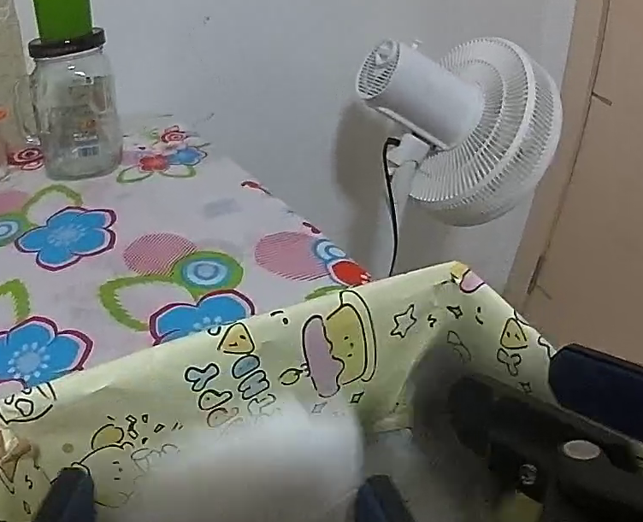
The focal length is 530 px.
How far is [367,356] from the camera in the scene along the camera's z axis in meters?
0.209

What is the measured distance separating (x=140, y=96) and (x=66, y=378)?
54.6 cm

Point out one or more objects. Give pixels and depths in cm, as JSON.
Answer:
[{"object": "yellow cartoon-print box", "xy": [215, 371], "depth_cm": 16.9}, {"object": "flowered table", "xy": [79, 260], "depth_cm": 36.2}]

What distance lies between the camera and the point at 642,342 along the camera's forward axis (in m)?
1.032

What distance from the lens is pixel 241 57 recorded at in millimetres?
667

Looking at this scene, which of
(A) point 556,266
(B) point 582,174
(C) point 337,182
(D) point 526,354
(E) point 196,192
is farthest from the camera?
(A) point 556,266

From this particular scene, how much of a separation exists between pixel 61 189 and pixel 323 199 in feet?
1.623

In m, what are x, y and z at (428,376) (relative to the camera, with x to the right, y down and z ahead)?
(0.050, 0.051, 0.233)

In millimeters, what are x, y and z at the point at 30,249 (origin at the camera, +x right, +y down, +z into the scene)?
(-227, -15, 371)

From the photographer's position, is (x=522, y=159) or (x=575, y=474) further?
(x=522, y=159)

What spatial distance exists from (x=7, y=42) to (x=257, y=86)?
0.339 meters

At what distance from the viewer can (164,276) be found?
0.354m

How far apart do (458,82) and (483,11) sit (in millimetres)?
317

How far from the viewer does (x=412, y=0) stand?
30.43 inches

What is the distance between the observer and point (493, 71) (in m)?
0.681

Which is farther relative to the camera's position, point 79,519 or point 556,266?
point 556,266

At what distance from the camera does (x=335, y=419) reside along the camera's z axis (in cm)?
20.6

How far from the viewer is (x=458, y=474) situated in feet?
0.727
